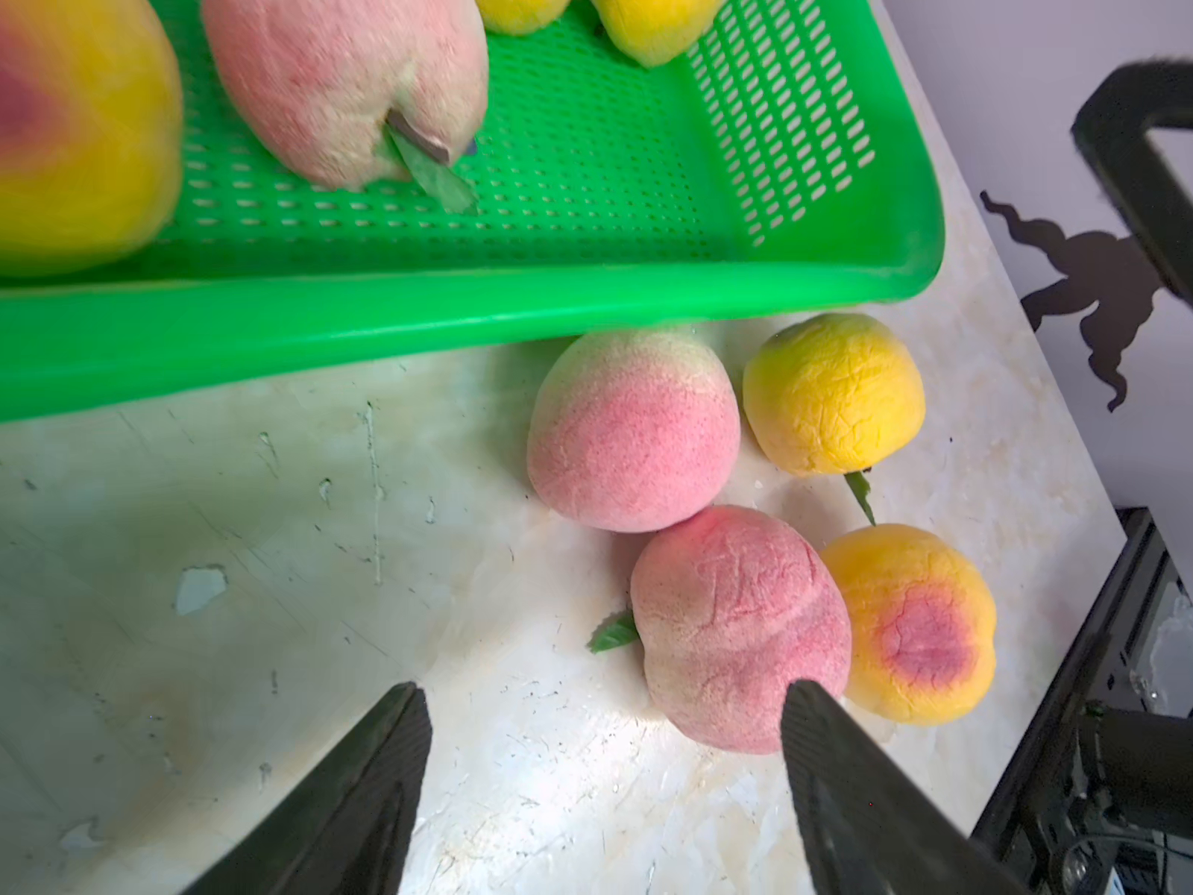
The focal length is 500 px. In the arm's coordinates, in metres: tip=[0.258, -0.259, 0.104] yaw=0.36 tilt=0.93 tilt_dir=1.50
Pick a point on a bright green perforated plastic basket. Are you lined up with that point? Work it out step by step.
Bright green perforated plastic basket: at (720, 184)
Going straight down, the gripper lands at: (470, 677)
Gap right in the image ≈ 0.124 m
Gap up in the image ≈ 0.243 m
Image right, in the arm's axes = (cos(yaw), sin(yaw)) = (cos(0.36), sin(0.36)) = (0.936, 0.352)
Image up, in the arm's axes = (-sin(yaw), cos(yaw)) = (-0.352, 0.936)
Move = gap right × image right + gap up × image up = 0.124 × (0.936, 0.352) + 0.243 × (-0.352, 0.936) = (0.031, 0.271) m
New position = tip + move = (0.258, -0.259) + (0.031, 0.271) = (0.289, 0.012) m
Length of the move = √(0.031² + 0.271²) = 0.273 m
Lined up (within 0.02 m)? 0.273 ≥ 0.02, so no
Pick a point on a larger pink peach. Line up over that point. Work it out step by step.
Larger pink peach: at (740, 613)
Going straight down, the gripper lands at: (470, 677)
Gap right in the image ≈ 0.068 m
Gap up in the image ≈ 0.018 m
Image right, in the arm's axes = (cos(yaw), sin(yaw)) = (cos(0.36), sin(0.36)) = (0.936, 0.352)
Image up, in the arm's axes = (-sin(yaw), cos(yaw)) = (-0.352, 0.936)
Move = gap right × image right + gap up × image up = 0.068 × (0.936, 0.352) + 0.018 × (-0.352, 0.936) = (0.057, 0.041) m
New position = tip + move = (0.258, -0.259) + (0.057, 0.041) = (0.315, -0.218) m
Length of the move = √(0.057² + 0.041²) = 0.070 m
Already lined up (within 0.02 m)? 0.070 ≥ 0.02, so no
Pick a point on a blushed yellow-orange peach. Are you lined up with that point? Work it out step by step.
Blushed yellow-orange peach: at (914, 588)
Going straight down, the gripper lands at: (470, 677)
Gap right in the image ≈ 0.158 m
Gap up in the image ≈ 0.027 m
Image right, in the arm's axes = (cos(yaw), sin(yaw)) = (cos(0.36), sin(0.36)) = (0.936, 0.352)
Image up, in the arm's axes = (-sin(yaw), cos(yaw)) = (-0.352, 0.936)
Move = gap right × image right + gap up × image up = 0.158 × (0.936, 0.352) + 0.027 × (-0.352, 0.936) = (0.138, 0.081) m
New position = tip + move = (0.258, -0.259) + (0.138, 0.081) = (0.396, -0.178) m
Length of the move = √(0.138² + 0.081²) = 0.160 m
Lined up (within 0.02 m)? 0.160 ≥ 0.02, so no
